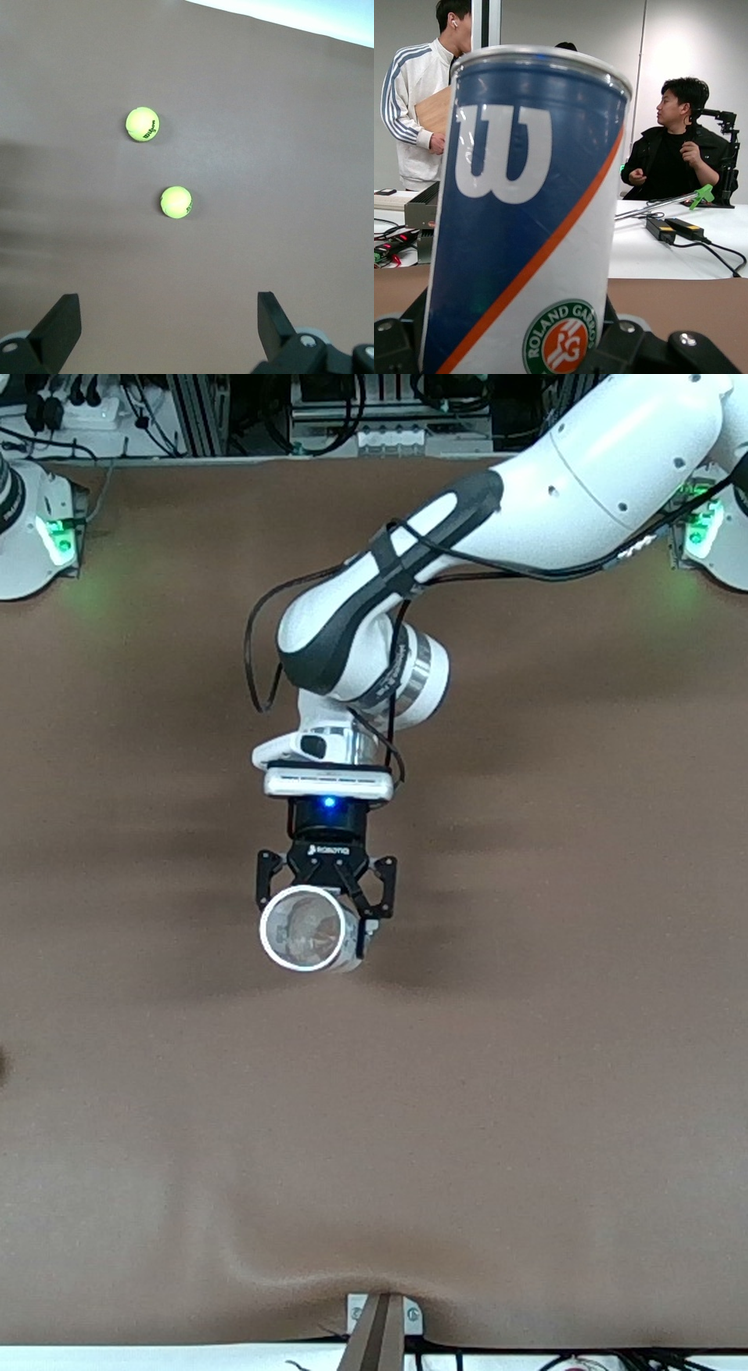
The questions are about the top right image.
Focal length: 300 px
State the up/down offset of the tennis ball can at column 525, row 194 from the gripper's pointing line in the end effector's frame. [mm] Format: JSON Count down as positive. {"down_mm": -67}
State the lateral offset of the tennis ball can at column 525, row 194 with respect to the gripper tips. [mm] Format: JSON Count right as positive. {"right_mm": 7}
